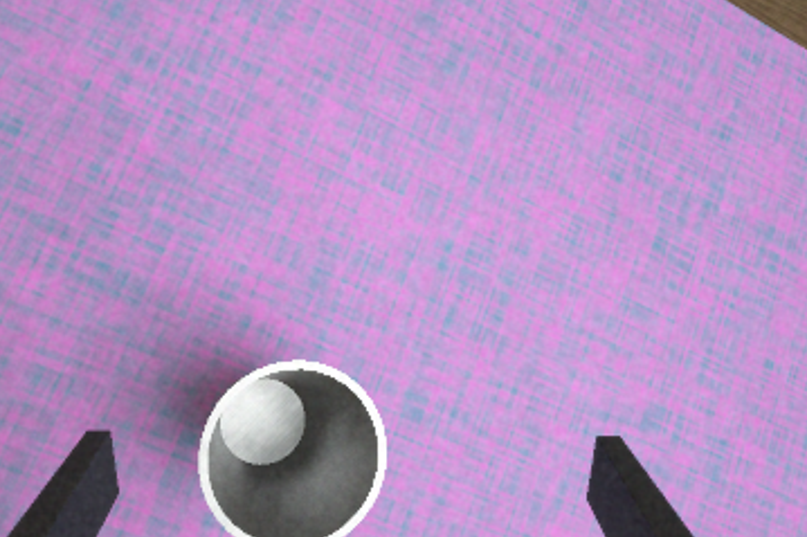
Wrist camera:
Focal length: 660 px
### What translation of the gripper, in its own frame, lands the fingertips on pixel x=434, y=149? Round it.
Right: 5 cm / up: 3 cm / forward: 26 cm

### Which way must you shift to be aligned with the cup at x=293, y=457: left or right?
Left

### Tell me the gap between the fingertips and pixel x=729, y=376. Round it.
36 cm

